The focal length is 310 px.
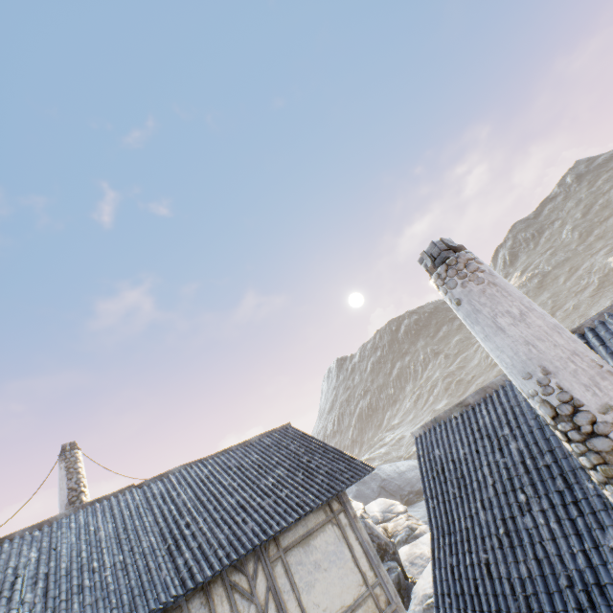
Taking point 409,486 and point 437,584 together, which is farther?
point 409,486

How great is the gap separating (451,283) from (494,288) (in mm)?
547

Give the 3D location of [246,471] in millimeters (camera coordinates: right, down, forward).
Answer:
(-1936, 5344, 9914)

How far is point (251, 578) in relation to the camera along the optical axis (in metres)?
6.95

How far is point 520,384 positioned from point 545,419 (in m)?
0.47

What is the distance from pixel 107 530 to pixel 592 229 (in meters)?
91.3

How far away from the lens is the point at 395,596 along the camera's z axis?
7.98 m

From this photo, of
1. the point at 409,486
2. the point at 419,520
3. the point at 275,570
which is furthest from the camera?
the point at 409,486

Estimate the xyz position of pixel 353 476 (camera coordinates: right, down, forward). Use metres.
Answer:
(1.41, 5.04, 9.09)

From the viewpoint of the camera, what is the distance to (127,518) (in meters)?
8.10

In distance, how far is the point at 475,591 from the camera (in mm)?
5520

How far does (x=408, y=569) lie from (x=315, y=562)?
1234 cm

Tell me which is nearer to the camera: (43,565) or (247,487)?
(43,565)

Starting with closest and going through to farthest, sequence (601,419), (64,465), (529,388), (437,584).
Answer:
(601,419) < (529,388) < (437,584) < (64,465)

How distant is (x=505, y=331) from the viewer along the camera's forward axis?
3.91 m

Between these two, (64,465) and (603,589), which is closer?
(603,589)

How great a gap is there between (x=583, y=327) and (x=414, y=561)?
17.0 metres

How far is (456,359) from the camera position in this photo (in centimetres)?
7412

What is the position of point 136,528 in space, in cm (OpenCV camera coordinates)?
(-427, 556, 769)

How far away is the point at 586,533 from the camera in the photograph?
4500 mm

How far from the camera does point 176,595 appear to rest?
588cm

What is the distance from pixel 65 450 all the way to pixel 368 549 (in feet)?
38.6

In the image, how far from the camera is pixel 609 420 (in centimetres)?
321
